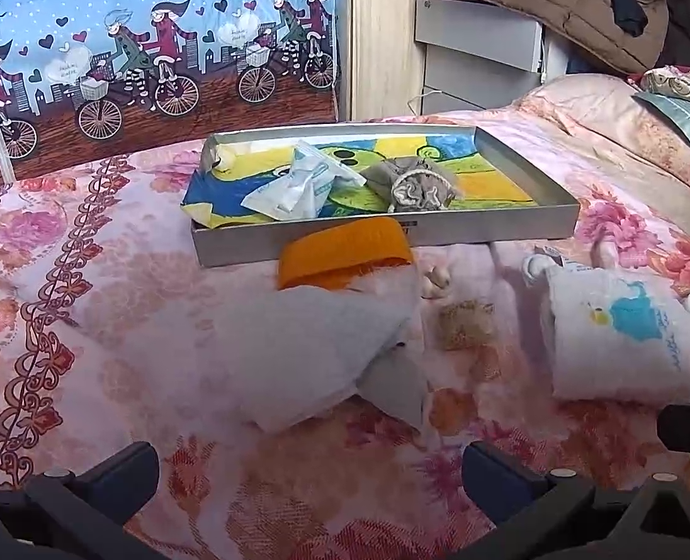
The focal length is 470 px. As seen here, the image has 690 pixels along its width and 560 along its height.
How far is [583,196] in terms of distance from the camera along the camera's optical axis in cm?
50.3

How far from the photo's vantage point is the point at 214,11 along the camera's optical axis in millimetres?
901

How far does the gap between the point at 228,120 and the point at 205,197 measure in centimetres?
73.5

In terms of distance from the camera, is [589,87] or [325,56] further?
[325,56]

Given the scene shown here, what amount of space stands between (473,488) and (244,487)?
0.130 m

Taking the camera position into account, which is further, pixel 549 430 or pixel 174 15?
pixel 174 15

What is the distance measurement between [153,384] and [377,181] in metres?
0.285

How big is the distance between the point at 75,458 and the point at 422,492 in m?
0.183

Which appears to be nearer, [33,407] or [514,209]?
[33,407]

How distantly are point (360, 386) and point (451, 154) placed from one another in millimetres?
417

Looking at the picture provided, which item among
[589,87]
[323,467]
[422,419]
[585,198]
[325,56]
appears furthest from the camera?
[325,56]

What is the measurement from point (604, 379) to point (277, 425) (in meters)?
0.199

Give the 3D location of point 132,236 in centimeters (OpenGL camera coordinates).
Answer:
(-19.2, 4.3, -39.8)

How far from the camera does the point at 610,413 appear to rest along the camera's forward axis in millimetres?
251

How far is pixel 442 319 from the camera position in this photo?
1.043 feet

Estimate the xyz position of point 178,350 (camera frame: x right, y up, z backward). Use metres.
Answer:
(-0.106, -0.044, -0.286)

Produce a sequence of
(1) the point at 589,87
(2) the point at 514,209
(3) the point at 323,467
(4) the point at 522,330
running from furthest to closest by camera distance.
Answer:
(1) the point at 589,87, (2) the point at 514,209, (4) the point at 522,330, (3) the point at 323,467

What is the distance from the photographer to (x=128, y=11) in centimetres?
79.0

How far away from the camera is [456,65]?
1135mm

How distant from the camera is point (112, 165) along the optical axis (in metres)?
0.547

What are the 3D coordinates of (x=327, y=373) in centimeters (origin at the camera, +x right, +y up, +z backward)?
(-0.9, -5.2, -25.8)

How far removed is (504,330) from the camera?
0.312 m

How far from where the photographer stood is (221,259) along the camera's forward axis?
36.8 centimetres
